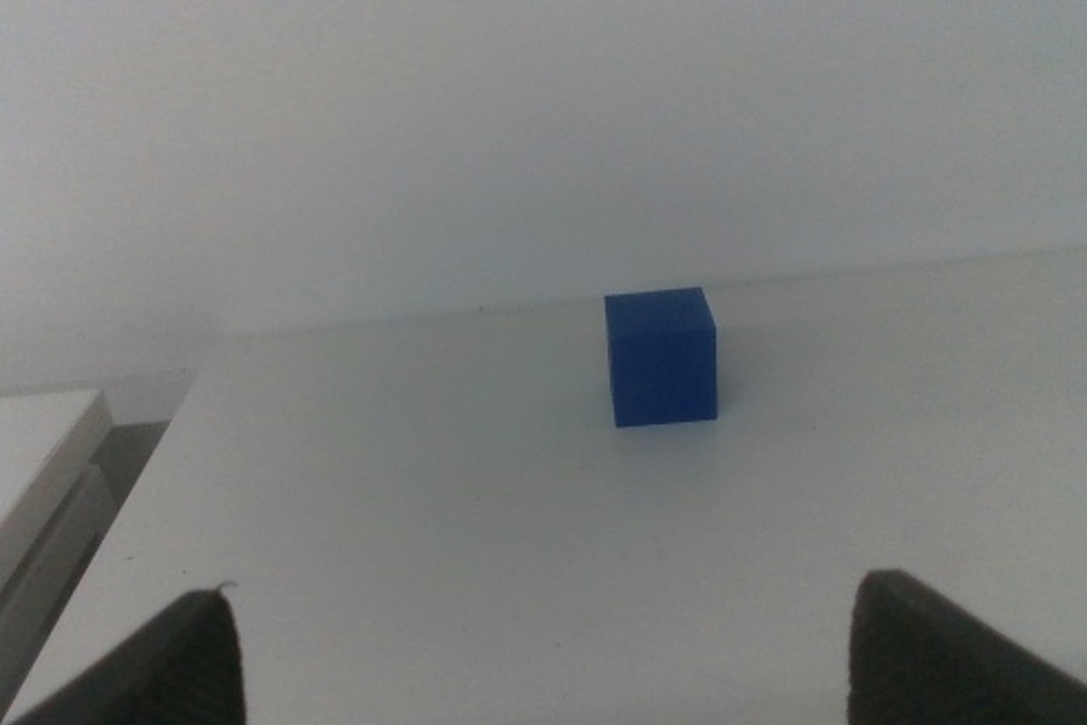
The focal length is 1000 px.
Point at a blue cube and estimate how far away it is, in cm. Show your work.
Position in the image: (661, 359)
Edge pixels: (658, 292), (668, 422)
Apparent span = √((668 - 658)² + (422 - 292)²) = 130 px
True span ≈ 6.7 cm
Depth = focal length × true span / apparent span = 1000 × 6.7 / 130 = 51.5 cm
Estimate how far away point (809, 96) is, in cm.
58.9
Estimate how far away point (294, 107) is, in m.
0.59
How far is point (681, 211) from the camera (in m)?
0.62
